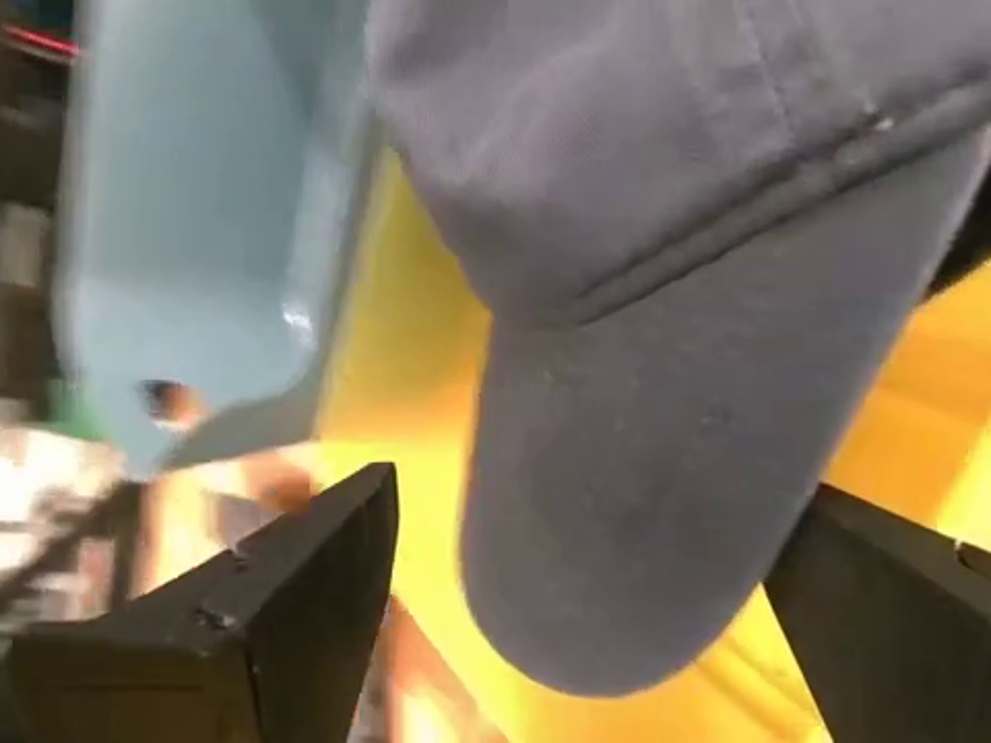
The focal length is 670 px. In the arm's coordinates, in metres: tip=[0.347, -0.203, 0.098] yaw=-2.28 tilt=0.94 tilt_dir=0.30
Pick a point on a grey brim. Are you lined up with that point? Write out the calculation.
Grey brim: at (665, 411)
Where the gripper would land if lowered straight down: (583, 486)
Gap right in the image ≈ 0.019 m
Gap up in the image ≈ 0.011 m
Image right, in the arm's axes = (cos(yaw), sin(yaw)) = (cos(-2.28), sin(-2.28)) = (-0.651, -0.759)
Image up, in the arm's axes = (-sin(yaw), cos(yaw)) = (0.759, -0.651)
Move = gap right × image right + gap up × image up = 0.019 × (-0.651, -0.759) + 0.011 × (0.759, -0.651) = (-0.004, -0.022) m
Goal = tip + move = (0.347, -0.203) + (-0.004, -0.022) = (0.343, -0.225) m
Distance to move = √((-0.004)² + (-0.022)²) = 0.022 m
Lined up (within 0.02 m)? 0.022 ≥ 0.02, so no
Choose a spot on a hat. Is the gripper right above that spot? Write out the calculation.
Hat: at (698, 164)
Where the gripper would land if lowered straight down: (583, 486)
Gap right in the image ≈ 0.030 m
Gap up in the image ≈ 0.042 m
Image right, in the arm's axes = (cos(yaw), sin(yaw)) = (cos(-2.28), sin(-2.28)) = (-0.651, -0.759)
Image up, in the arm's axes = (-sin(yaw), cos(yaw)) = (0.759, -0.651)
Move = gap right × image right + gap up × image up = 0.030 × (-0.651, -0.759) + 0.042 × (0.759, -0.651) = (0.012, -0.050) m
Goal = tip + move = (0.347, -0.203) + (0.012, -0.050) = (0.359, -0.253) m
Distance to move = √(0.012² + (-0.050)²) = 0.051 m
Lined up (within 0.02 m)? 0.051 ≥ 0.02, so no
